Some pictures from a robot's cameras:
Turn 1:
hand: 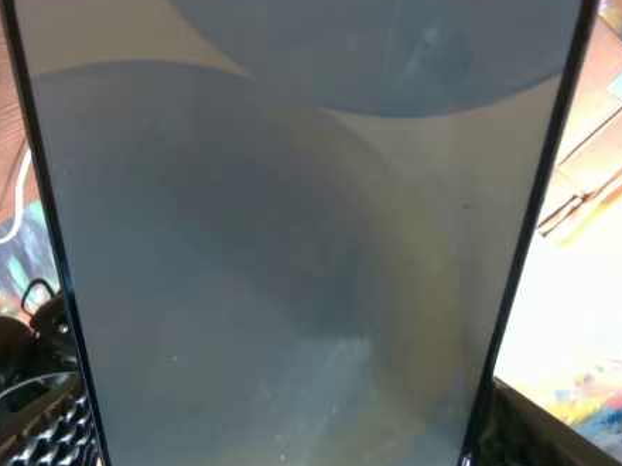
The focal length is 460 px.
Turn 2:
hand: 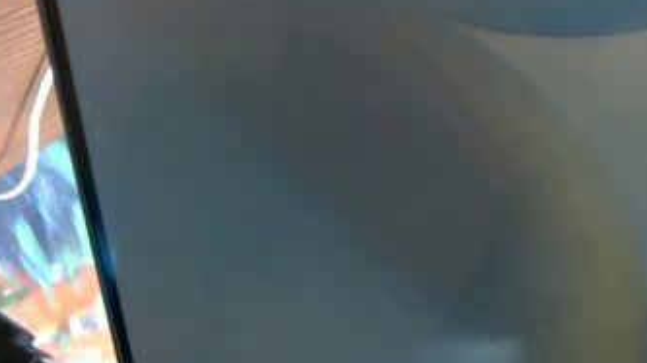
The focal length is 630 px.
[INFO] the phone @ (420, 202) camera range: 73 millimetres
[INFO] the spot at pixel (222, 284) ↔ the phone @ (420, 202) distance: 27 millimetres
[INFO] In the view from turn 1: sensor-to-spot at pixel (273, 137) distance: 68 millimetres
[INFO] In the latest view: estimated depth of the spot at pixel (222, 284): 80 millimetres
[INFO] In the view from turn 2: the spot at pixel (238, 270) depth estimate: 79 millimetres
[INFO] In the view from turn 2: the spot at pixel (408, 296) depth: 78 millimetres
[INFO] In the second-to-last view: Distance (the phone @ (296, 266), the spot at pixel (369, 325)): 17 millimetres
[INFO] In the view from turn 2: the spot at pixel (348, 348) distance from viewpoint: 82 millimetres
